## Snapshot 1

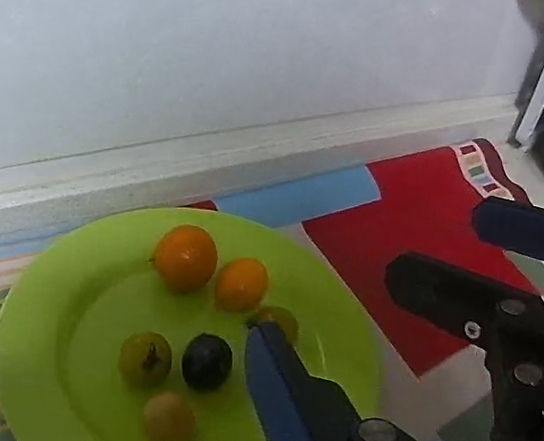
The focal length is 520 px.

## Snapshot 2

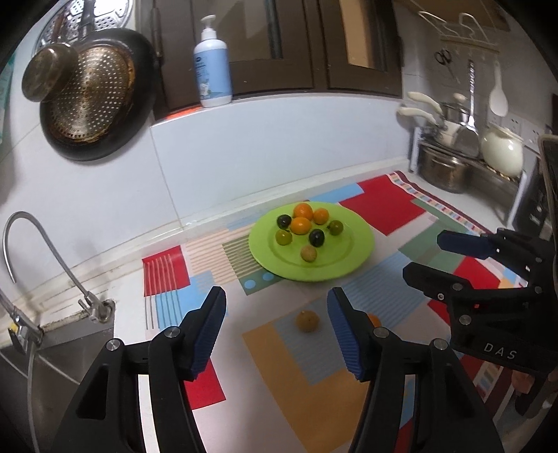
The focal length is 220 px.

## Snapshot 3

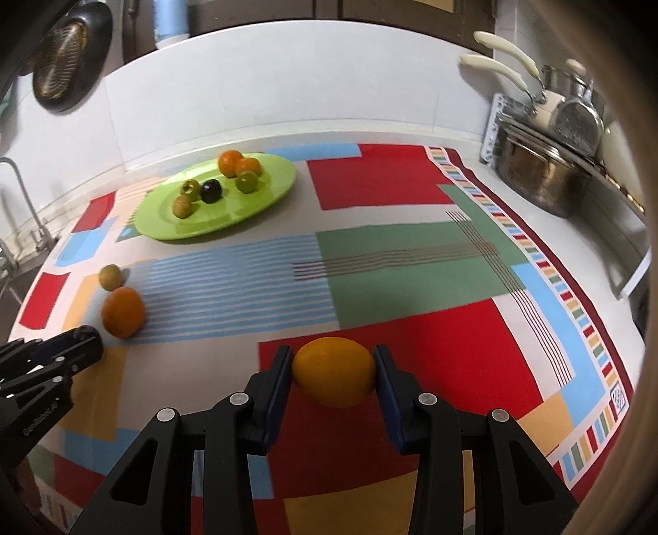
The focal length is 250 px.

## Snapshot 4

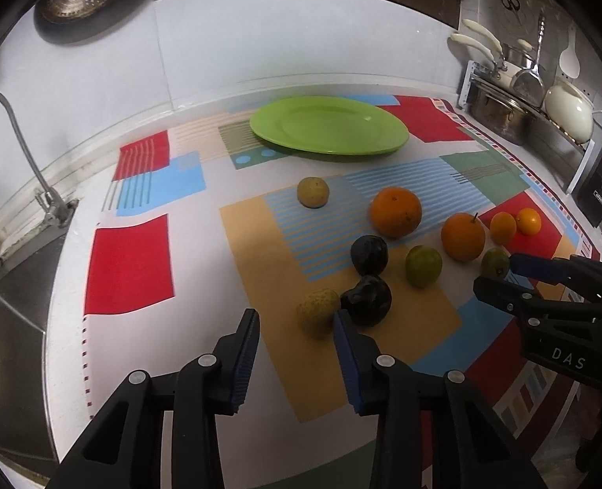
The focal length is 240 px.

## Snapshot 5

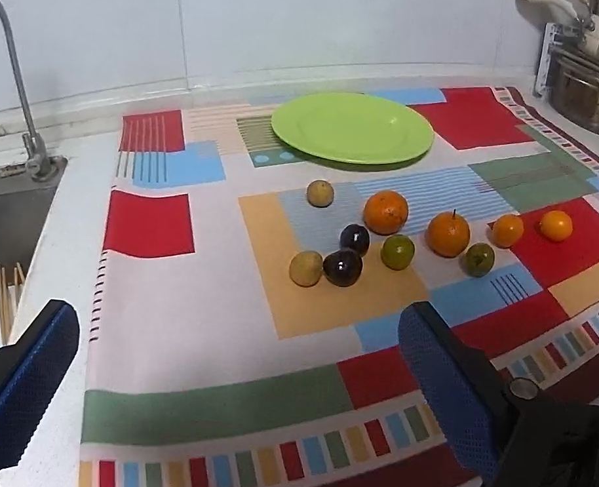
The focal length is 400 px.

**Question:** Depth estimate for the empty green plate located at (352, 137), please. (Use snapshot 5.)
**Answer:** 515 mm

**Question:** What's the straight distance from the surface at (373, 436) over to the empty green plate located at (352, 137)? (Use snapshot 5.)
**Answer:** 387 mm

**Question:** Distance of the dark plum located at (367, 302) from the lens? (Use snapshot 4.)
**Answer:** 127 mm

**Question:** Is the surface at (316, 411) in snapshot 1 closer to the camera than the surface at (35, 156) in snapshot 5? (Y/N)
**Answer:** Y

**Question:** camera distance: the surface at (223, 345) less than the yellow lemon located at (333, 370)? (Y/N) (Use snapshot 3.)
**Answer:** N

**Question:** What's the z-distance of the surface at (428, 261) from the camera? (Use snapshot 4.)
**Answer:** 144 mm

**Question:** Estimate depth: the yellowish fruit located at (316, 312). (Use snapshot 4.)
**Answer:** 123 mm

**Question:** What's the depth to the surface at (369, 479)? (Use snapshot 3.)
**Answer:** 103 mm

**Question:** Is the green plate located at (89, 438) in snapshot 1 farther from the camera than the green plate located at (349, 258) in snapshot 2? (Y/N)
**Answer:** N

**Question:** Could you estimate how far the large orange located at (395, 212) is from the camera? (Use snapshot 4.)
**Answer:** 163 mm

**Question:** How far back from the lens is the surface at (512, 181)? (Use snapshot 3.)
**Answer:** 348 mm

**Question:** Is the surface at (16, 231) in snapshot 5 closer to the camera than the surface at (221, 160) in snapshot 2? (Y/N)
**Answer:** N

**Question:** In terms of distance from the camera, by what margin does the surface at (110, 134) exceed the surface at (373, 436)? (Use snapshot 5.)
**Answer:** 296 mm

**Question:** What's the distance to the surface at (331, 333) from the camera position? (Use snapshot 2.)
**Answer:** 240 mm

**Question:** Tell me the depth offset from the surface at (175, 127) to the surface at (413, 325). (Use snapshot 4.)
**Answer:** -172 mm

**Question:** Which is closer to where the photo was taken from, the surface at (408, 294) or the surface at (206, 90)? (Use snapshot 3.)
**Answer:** The surface at (408, 294)

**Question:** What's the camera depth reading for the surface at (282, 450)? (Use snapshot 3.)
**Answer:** 113 mm

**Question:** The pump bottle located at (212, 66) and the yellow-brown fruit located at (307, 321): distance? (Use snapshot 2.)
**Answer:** 412 mm

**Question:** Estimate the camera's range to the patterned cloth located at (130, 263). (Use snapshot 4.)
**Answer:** 163 mm

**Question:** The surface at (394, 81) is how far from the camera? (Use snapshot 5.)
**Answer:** 623 mm

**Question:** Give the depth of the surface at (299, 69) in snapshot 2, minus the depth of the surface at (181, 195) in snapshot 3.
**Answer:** 111 mm

